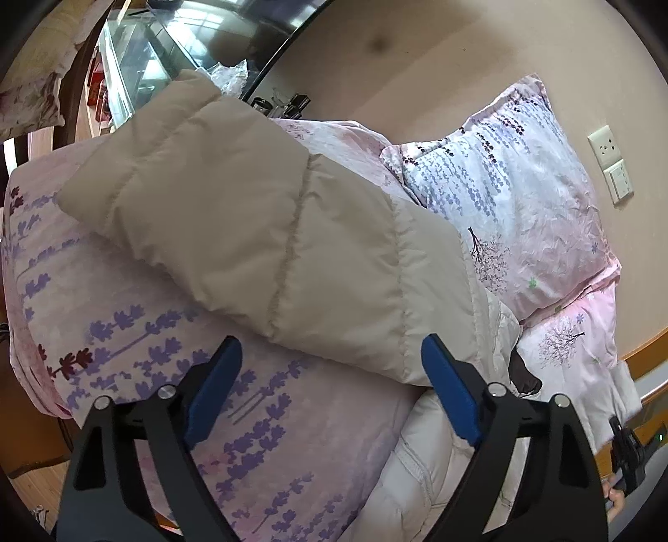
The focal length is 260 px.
depth reading for the point at column 487, row 137: 362 mm
the point at column 487, row 137 / the point at column 249, row 246 distance: 474 mm
estimated depth of the point at column 213, row 282: 107 mm
distance camera to the point at column 471, row 378: 76 mm
the point at column 149, row 379 distance from lens: 86 mm
